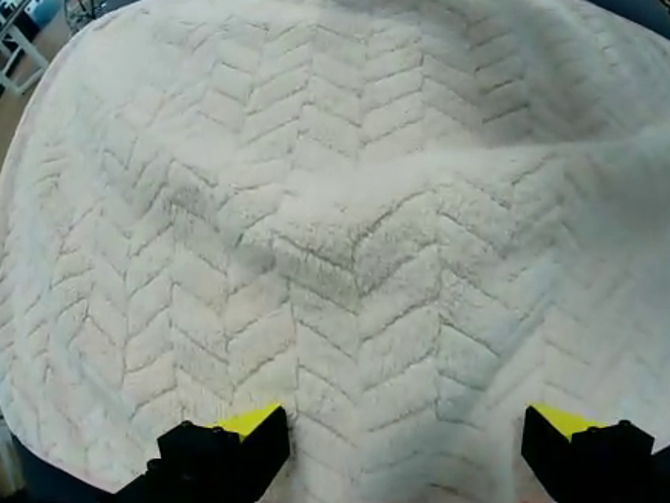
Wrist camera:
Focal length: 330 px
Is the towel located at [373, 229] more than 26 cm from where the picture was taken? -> no
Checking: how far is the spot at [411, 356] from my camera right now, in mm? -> approximately 103 mm
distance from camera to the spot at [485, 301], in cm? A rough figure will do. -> approximately 10 cm
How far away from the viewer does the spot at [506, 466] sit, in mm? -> approximately 91 mm
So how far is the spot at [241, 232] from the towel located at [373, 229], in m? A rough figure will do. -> approximately 0.05 m
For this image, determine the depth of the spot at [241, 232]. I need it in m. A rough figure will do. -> approximately 0.12 m
